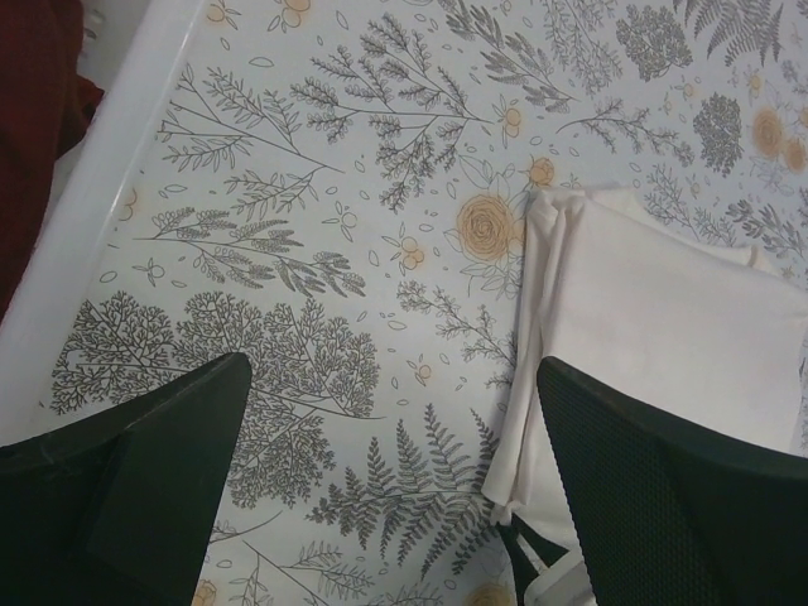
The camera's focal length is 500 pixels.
Query: What's the approach distance from the fingertips to the cloth near (48, 104)? A rough figure will do. Tell me briefly.
Result: Along the tool axis, the cloth near (48, 104) sits beyond the tool tip by 7cm.
Query: Align with the cloth near (48, 104): left or right? Tell me briefly.
Result: With the gripper as reference, the cloth near (48, 104) sits to the left.
